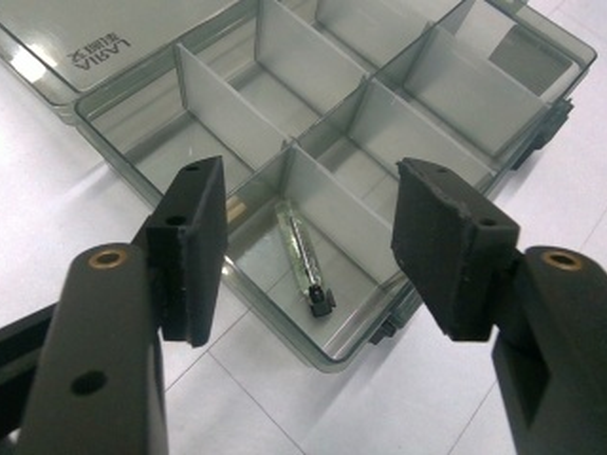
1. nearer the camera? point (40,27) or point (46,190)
point (46,190)
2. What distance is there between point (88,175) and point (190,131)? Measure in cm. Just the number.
5.0
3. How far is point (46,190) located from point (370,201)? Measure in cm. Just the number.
14.5
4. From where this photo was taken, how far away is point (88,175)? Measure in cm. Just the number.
17.9
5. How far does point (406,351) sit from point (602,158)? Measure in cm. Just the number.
16.2
